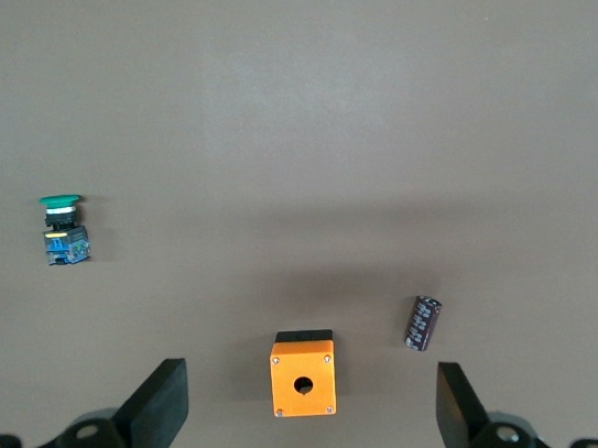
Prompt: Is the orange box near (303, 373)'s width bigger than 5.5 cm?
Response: Yep

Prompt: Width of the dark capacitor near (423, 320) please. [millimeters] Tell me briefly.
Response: The dark capacitor near (423, 320) measures 32 mm across.

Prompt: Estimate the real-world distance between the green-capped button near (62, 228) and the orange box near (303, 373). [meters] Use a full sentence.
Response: A straight line from the green-capped button near (62, 228) to the orange box near (303, 373) would be 0.320 m long.

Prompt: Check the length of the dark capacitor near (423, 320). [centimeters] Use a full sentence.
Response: Lengthwise, the dark capacitor near (423, 320) comes in at around 6.8 cm.

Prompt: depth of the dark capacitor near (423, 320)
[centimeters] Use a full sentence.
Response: The dark capacitor near (423, 320) is at a depth of 52.3 cm.

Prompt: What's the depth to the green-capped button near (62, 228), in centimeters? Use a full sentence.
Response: Along the camera's viewing axis, the green-capped button near (62, 228) is 47.9 cm out.

